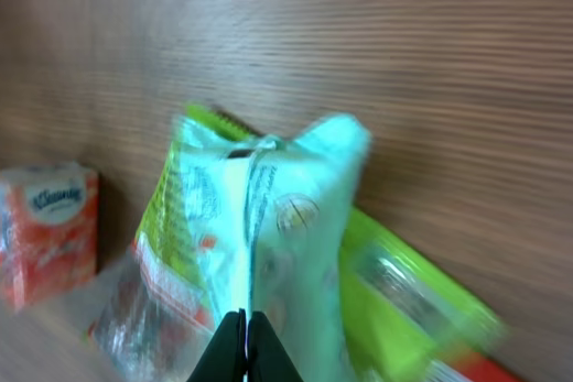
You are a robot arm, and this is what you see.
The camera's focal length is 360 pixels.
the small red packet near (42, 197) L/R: left
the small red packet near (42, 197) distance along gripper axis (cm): 9.4
